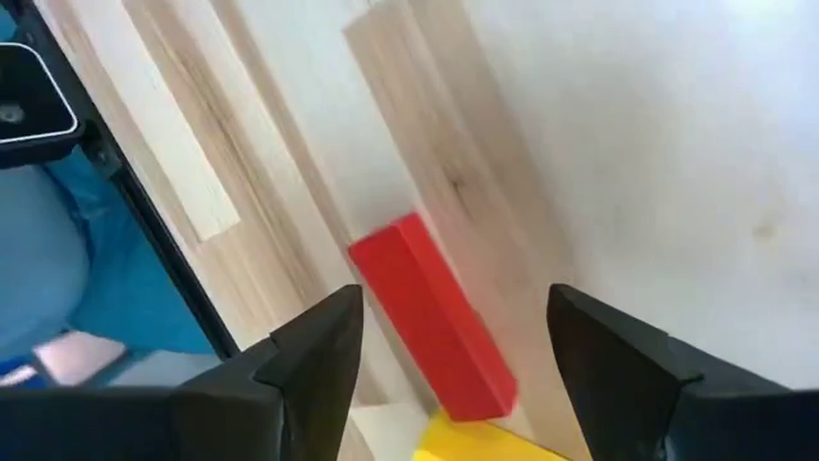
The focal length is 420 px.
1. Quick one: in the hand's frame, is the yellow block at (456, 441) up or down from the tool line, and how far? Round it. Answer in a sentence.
The TCP, moving up or down in the gripper frame to center on the yellow block at (456, 441), needs to go 7 centimetres down.
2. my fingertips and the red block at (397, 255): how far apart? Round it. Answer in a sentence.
The straight-line distance between the gripper tips and the red block at (397, 255) is 3 centimetres.
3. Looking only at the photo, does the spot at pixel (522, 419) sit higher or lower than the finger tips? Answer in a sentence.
The spot at pixel (522, 419) is lower in the photo.
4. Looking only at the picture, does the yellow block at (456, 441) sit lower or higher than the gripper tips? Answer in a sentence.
The yellow block at (456, 441) is lower in the picture.
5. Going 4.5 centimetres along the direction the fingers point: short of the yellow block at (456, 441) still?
no
